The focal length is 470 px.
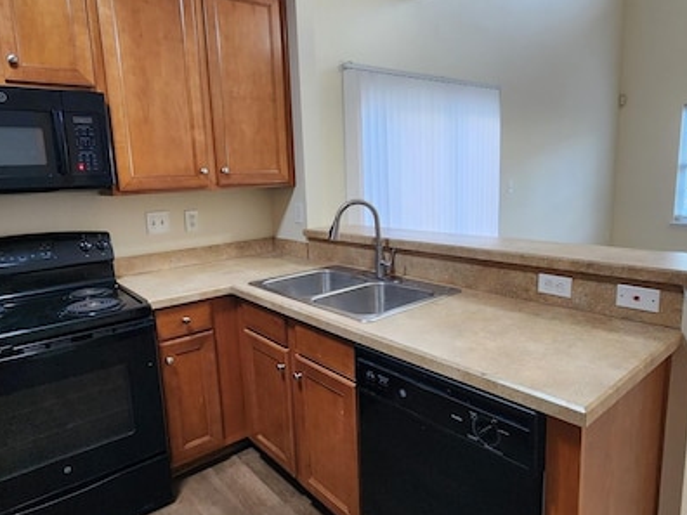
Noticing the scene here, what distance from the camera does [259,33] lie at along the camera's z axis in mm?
2398

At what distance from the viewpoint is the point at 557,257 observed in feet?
5.30

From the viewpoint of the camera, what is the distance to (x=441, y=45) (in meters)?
3.78

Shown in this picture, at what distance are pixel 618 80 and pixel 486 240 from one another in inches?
221

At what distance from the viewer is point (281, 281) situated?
7.24 feet

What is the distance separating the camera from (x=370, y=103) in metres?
3.18

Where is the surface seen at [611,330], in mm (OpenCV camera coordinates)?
(785, 215, 1422)

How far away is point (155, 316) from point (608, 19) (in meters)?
6.46

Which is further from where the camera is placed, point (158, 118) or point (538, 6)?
point (538, 6)

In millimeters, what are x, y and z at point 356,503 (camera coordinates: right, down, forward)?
(42, 896, 1712)

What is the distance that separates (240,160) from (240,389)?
1.16 meters

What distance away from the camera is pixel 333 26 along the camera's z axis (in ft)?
9.85

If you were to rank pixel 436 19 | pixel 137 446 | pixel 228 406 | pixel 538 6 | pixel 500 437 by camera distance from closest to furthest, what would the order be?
1. pixel 500 437
2. pixel 137 446
3. pixel 228 406
4. pixel 436 19
5. pixel 538 6

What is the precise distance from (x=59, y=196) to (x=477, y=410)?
2030 mm

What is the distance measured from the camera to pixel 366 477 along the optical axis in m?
1.63

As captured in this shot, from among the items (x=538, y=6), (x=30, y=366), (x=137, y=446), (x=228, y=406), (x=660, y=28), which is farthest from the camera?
(x=660, y=28)

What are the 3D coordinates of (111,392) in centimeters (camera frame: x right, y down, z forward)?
(-91, 53, 180)

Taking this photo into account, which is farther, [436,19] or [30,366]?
[436,19]

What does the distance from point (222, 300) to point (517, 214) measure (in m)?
3.65

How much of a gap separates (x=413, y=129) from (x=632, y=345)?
258 cm

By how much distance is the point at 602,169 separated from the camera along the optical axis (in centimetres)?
621

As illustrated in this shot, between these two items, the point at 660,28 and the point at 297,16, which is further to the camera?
the point at 660,28

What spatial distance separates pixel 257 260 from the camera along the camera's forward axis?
8.90 feet
